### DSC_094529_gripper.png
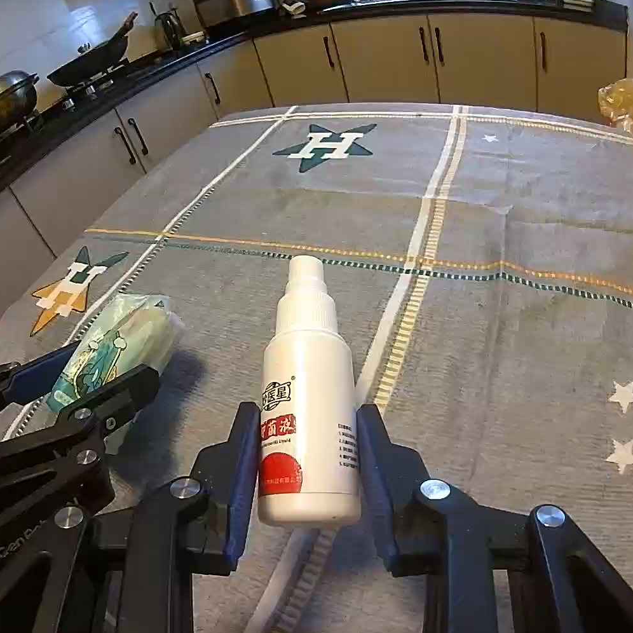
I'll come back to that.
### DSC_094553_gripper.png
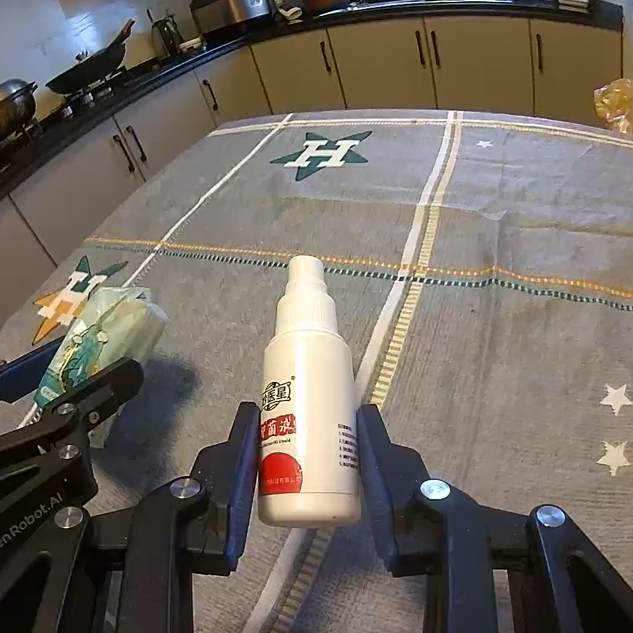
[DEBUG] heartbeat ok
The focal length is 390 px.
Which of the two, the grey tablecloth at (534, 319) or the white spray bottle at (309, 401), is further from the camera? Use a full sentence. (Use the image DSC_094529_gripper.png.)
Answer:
Between the grey tablecloth at (534, 319) and the white spray bottle at (309, 401), the more distant from the lens is the grey tablecloth.
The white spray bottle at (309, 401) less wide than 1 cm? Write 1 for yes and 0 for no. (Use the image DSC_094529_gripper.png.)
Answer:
0
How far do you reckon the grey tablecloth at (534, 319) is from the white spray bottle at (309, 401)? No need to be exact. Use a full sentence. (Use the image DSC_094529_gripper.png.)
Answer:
The actual distance between the grey tablecloth at (534, 319) and the white spray bottle at (309, 401) is close to 14 cm.
